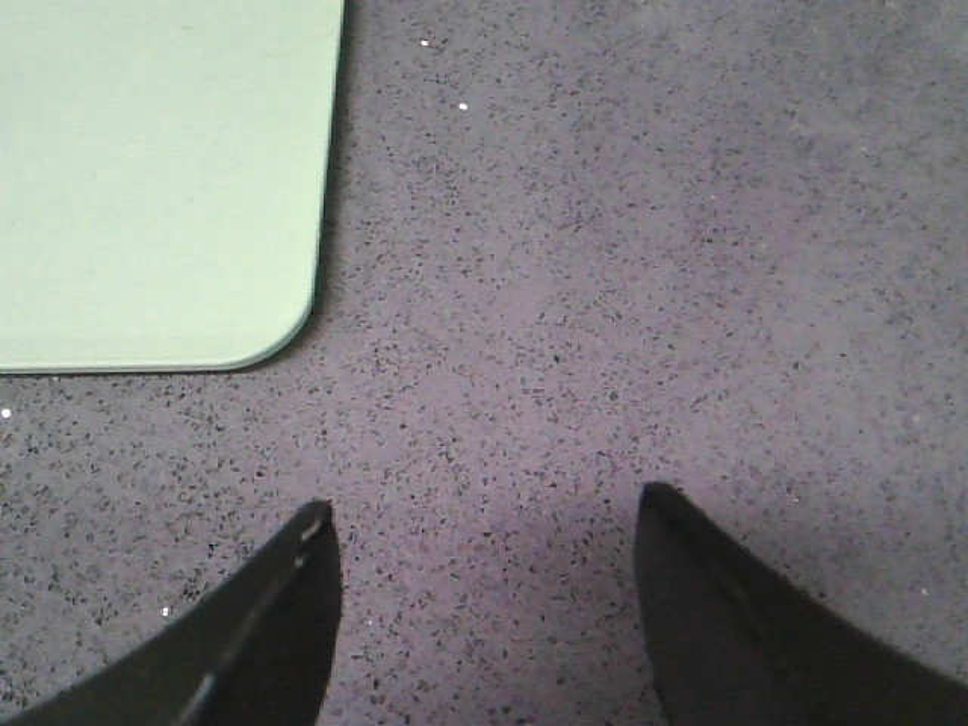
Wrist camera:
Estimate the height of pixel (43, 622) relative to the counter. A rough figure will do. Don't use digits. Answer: zero inches
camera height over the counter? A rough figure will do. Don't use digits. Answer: eleven inches
